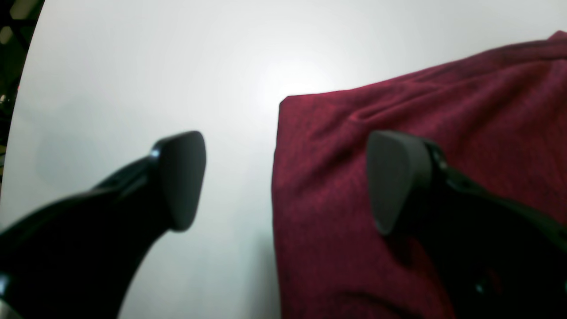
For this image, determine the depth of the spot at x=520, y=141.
I'd say 0.116 m.

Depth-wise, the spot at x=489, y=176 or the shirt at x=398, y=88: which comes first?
The spot at x=489, y=176, I think.

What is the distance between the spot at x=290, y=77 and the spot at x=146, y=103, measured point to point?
Straight line: 0.142 m.

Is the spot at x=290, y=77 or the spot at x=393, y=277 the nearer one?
The spot at x=393, y=277, by the look of it.

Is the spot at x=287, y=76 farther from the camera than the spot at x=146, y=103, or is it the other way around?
The spot at x=146, y=103, I'd say.

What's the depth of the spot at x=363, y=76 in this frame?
The spot at x=363, y=76 sits about 0.162 m away.

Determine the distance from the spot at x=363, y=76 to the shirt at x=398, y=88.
About 0.028 m, straight-line.

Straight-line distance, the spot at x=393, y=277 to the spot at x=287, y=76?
Around 0.147 m.

